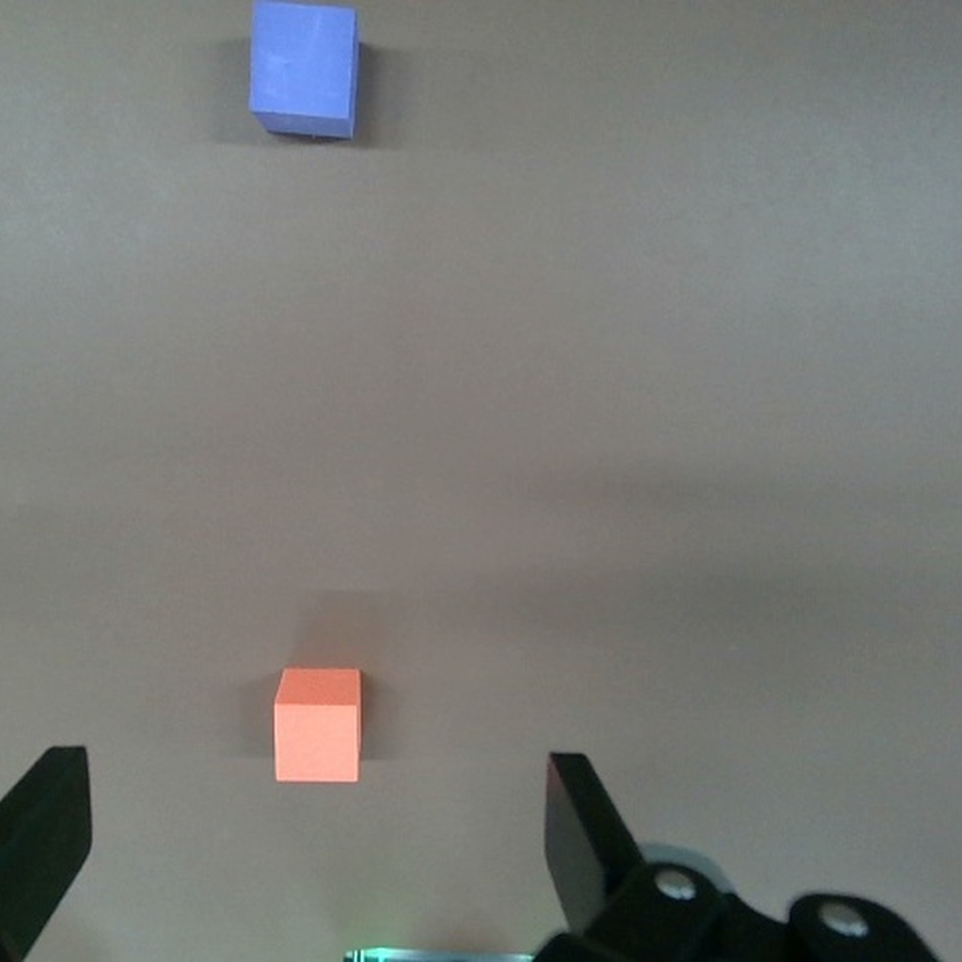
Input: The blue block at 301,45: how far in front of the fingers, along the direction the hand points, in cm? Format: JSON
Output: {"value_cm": 32.2}
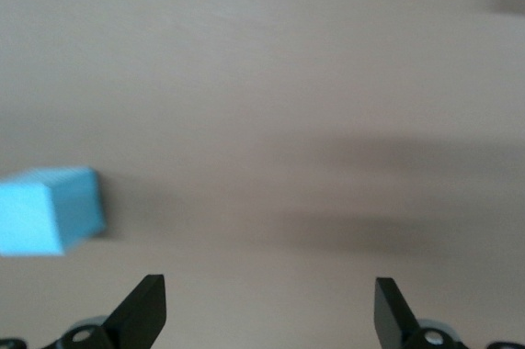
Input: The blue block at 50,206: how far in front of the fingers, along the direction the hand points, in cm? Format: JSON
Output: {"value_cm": 12.8}
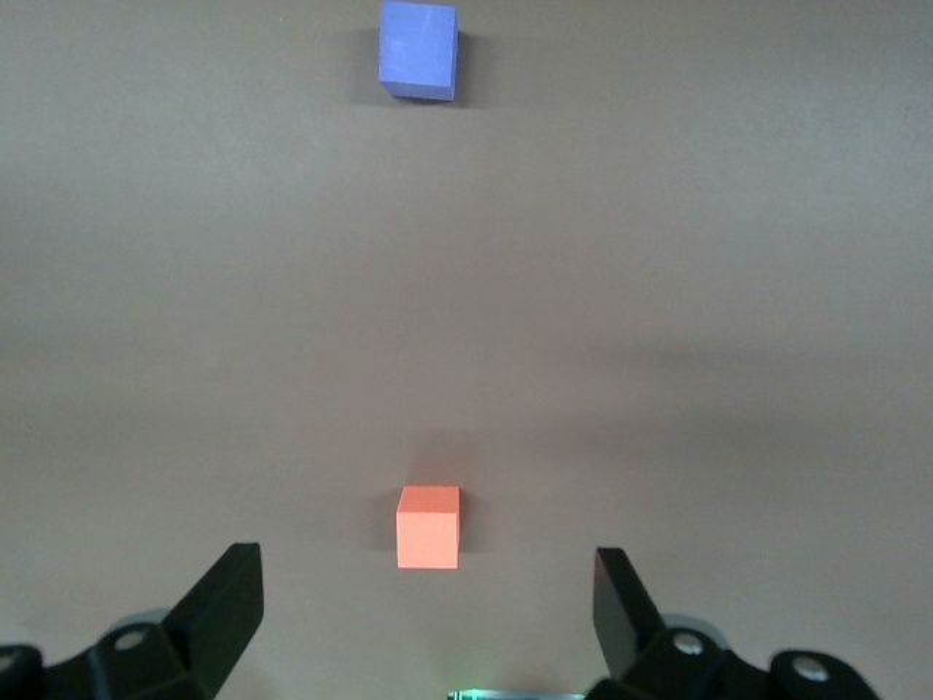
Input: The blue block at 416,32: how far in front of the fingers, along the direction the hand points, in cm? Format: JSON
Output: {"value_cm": 32.3}
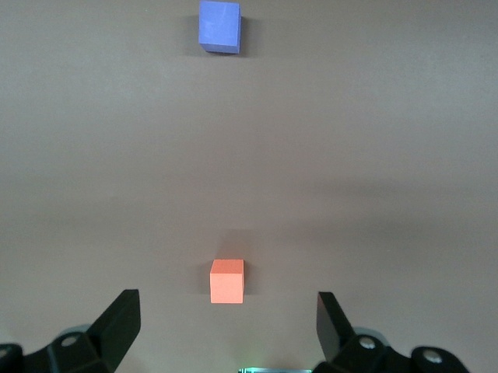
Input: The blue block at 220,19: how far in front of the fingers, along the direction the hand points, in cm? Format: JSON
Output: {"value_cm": 32.2}
